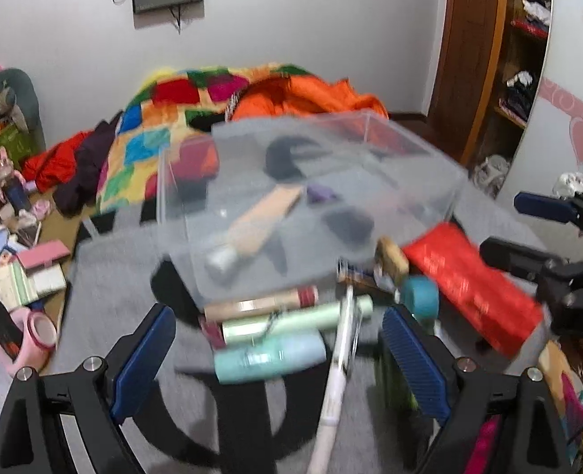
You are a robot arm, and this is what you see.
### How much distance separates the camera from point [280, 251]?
0.19 m

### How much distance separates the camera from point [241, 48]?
1.41 m

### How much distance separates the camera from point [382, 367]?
0.16 m

